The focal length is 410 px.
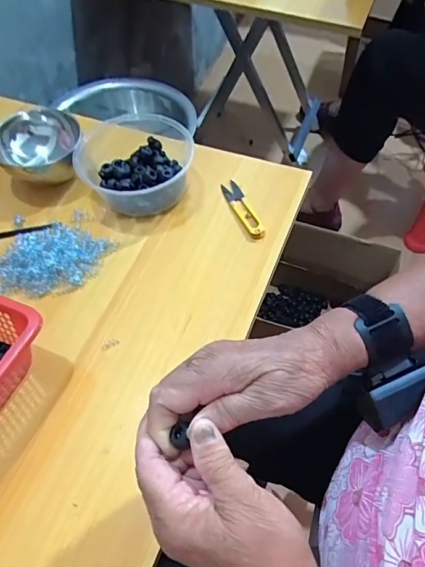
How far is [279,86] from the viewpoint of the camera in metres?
1.42

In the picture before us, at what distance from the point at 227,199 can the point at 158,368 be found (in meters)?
0.25

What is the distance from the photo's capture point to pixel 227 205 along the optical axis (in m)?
0.57

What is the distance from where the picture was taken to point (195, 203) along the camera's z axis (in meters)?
0.58

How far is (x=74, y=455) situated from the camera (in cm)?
39.2

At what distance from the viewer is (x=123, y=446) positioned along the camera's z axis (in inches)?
15.49

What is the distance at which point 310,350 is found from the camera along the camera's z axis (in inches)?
10.57

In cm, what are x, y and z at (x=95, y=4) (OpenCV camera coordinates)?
(-24.6, -59.3, 109.8)

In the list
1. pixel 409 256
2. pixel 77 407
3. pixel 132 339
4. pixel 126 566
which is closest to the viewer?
pixel 126 566

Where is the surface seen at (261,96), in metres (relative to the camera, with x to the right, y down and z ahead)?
(0.136, -0.462, 1.177)

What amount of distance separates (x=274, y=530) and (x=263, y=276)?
0.34 m

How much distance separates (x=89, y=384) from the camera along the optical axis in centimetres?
43.9

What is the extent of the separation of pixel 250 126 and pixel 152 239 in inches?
37.88

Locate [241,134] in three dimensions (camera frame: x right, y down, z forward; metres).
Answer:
(0.104, -0.450, 1.430)

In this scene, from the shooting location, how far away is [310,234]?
89.4cm

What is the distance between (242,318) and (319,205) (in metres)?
0.74

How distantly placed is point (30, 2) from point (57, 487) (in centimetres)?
91.0

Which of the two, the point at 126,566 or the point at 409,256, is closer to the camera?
the point at 126,566

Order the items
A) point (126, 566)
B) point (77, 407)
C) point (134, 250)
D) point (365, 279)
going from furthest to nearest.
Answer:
point (365, 279), point (134, 250), point (77, 407), point (126, 566)

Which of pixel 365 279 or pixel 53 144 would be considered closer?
pixel 53 144

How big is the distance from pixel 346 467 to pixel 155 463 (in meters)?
0.17

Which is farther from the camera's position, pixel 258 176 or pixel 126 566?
pixel 258 176

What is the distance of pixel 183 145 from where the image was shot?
2.012 feet
